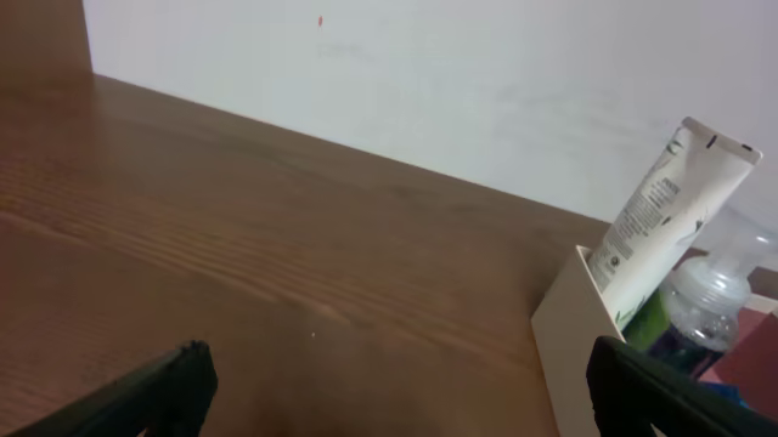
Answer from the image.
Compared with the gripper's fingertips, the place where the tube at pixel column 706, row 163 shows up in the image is higher.
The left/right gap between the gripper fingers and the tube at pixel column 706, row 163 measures 0.199 metres to the right.
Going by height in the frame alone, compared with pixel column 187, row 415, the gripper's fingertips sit higher.
